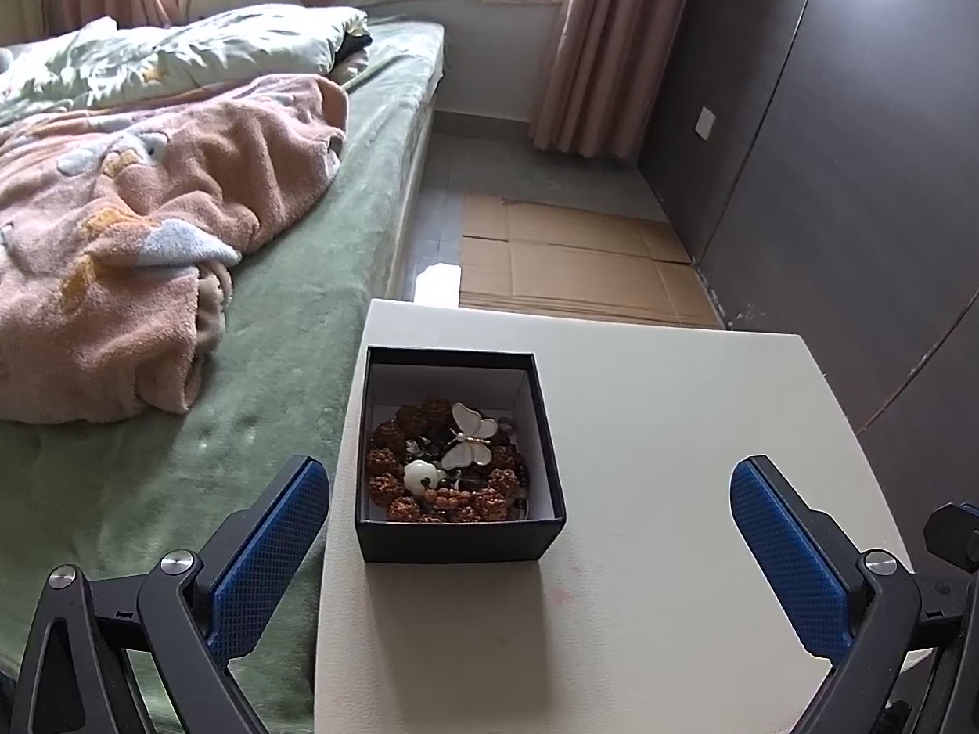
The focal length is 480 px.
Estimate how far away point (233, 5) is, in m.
1.232
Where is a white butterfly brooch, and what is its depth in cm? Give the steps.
Pixel: (473, 437)
Edges: (464, 467), (476, 411)
Apparent span = sqrt((476 - 464)^2 + (467 - 411)^2) = 57 px
True span: about 3.4 cm
Depth = focal length * true span / apparent span = 480 * 3.4 / 57 = 28.6 cm
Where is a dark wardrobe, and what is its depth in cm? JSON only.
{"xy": [916, 185], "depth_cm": 59.8}
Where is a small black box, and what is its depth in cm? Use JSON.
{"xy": [494, 383], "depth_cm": 31.6}
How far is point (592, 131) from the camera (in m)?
1.625
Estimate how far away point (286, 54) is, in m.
0.645
